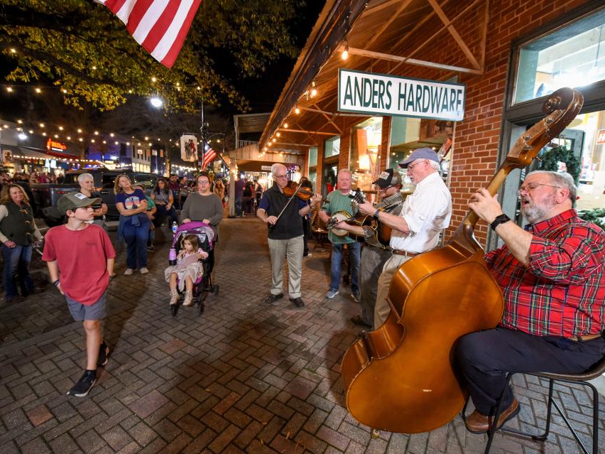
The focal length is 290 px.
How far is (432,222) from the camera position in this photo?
8.24 ft

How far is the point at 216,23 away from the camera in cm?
795

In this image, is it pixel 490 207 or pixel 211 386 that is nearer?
pixel 490 207

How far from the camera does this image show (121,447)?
211 cm

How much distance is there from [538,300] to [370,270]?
2012mm

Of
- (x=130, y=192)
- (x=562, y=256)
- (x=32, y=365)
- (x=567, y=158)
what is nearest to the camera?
(x=562, y=256)

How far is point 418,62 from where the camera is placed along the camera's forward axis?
3.99m

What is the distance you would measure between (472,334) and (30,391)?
3.76 metres

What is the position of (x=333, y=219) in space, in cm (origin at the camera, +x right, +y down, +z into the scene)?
(43, -10, 381)

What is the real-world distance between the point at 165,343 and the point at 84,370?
76cm

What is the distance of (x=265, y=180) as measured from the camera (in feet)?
84.5

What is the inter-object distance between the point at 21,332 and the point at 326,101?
27.4 feet

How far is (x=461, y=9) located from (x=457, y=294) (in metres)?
4.88

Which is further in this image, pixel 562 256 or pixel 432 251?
pixel 432 251

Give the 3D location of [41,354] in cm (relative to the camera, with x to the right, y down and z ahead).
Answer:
(-285, 140, 326)

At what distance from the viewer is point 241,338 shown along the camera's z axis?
3.55 metres

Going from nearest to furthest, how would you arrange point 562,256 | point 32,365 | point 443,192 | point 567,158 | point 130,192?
point 562,256 → point 443,192 → point 32,365 → point 567,158 → point 130,192

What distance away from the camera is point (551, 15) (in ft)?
10.4

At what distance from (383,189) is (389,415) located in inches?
107

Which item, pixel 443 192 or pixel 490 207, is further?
pixel 443 192

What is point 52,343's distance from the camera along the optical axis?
136 inches

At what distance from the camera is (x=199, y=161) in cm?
1752

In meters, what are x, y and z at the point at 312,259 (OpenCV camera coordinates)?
(0.30, 0.86, 7.49)
